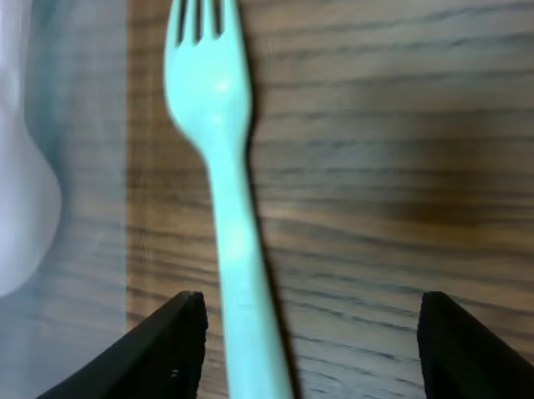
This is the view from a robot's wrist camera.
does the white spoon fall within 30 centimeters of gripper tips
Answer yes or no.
Yes.
